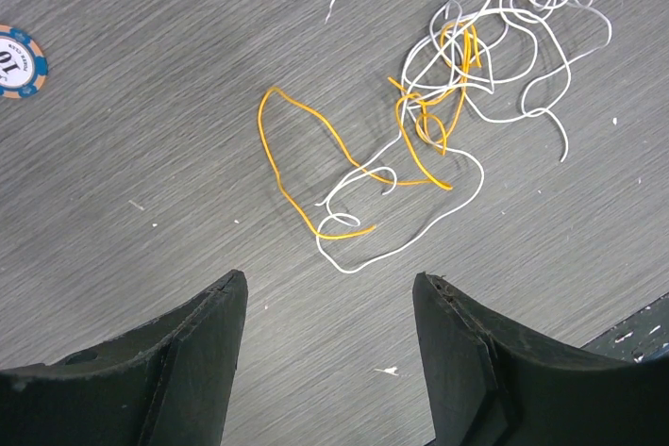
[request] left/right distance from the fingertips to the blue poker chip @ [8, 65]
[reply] That's 19.4 centimetres left.
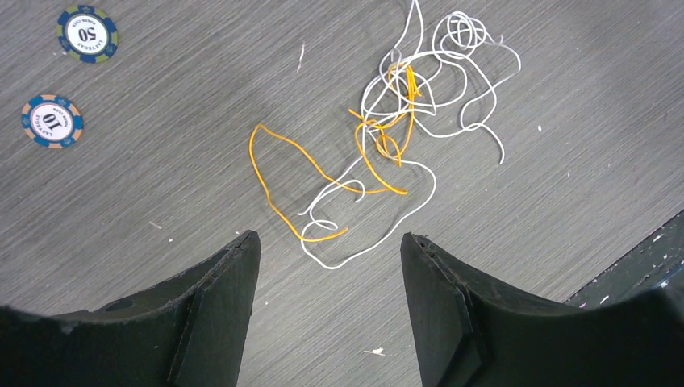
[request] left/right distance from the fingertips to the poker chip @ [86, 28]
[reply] That's 18.6 centimetres left.
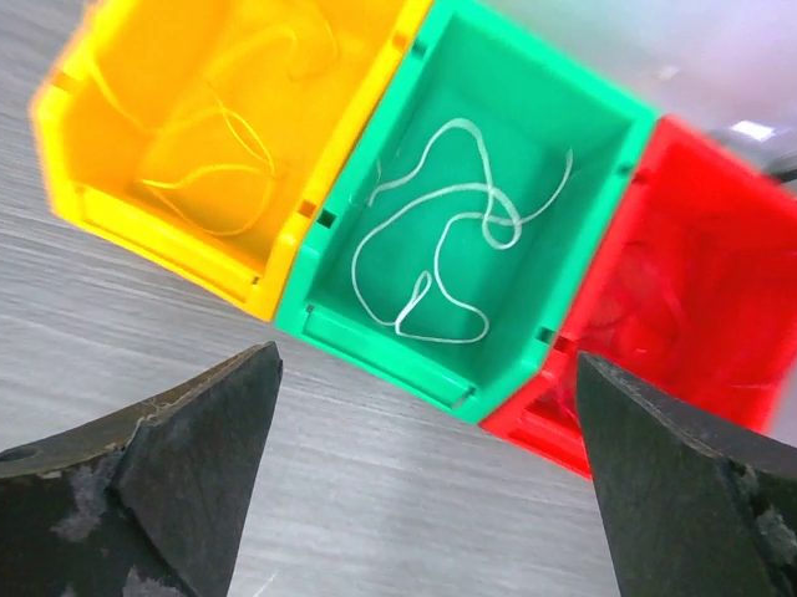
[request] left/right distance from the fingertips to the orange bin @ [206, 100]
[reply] That's 12.7 centimetres left.
